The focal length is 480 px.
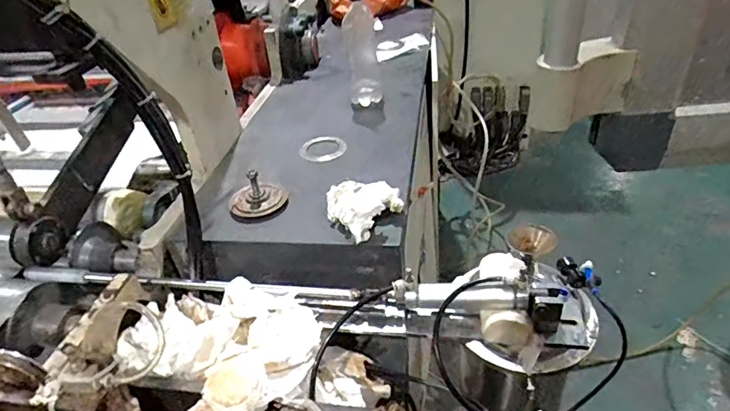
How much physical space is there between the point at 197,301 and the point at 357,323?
10.13 inches

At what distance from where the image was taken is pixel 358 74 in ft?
3.905

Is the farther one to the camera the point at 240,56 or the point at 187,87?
the point at 240,56

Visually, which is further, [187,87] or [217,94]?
[217,94]

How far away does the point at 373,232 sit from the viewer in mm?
768

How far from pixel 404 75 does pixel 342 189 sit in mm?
618

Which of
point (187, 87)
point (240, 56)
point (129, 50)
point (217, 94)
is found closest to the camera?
point (129, 50)

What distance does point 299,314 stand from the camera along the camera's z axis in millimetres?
727

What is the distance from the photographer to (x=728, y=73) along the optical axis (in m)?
0.337

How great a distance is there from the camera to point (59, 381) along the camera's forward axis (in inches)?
20.45

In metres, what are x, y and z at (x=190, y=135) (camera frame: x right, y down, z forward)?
(-0.327, -0.132, 0.899)

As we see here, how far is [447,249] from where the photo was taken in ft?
7.660

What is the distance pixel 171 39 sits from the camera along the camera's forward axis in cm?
81.0

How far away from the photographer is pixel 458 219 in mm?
2538

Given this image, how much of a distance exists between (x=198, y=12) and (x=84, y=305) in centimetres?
53.9

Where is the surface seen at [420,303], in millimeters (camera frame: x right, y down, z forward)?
(83, 145, 713)

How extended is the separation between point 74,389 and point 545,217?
2184 millimetres

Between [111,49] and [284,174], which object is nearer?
[111,49]

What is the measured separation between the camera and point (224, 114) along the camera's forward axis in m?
1.019

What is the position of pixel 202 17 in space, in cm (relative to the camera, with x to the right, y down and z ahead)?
(-30.2, -34.9, 89.1)

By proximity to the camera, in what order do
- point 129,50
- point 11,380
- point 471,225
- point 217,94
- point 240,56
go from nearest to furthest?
point 11,380 < point 129,50 < point 217,94 < point 240,56 < point 471,225

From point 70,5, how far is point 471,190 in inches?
85.22

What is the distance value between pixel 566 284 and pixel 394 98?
24.40 inches
